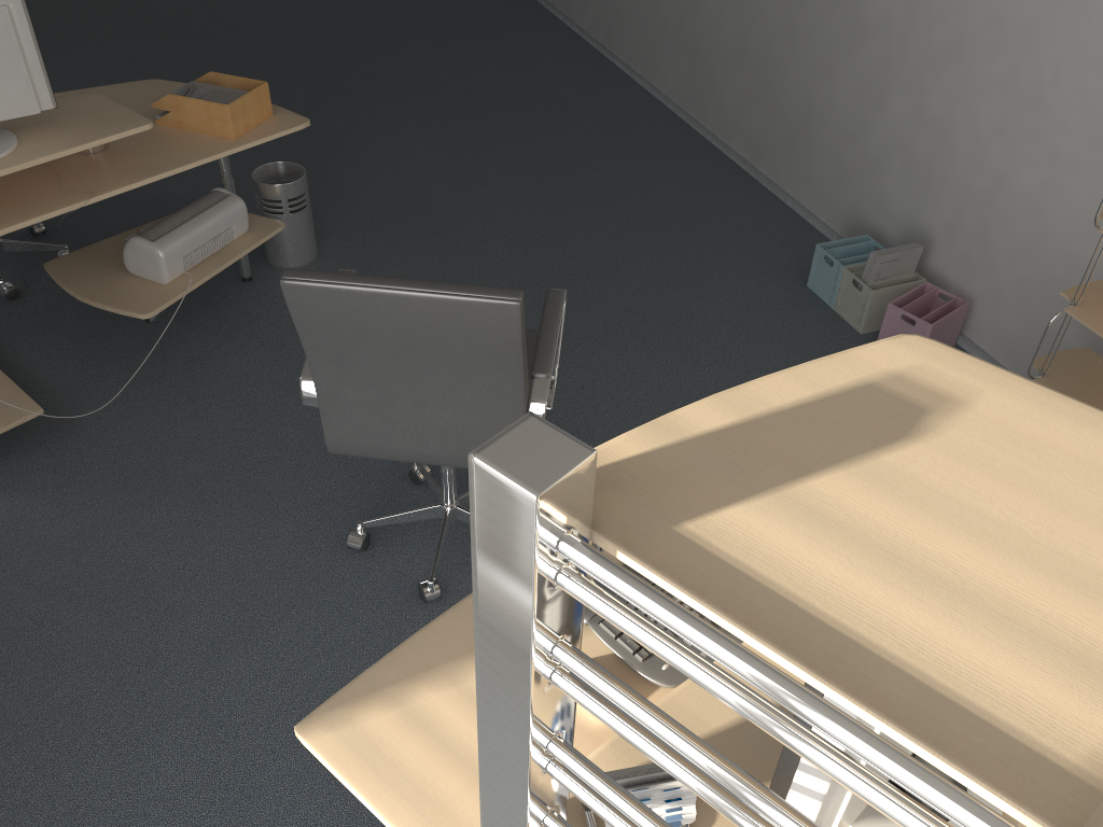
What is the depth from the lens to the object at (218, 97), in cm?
317.6
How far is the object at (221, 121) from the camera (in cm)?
321.1
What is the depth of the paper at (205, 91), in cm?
318.7
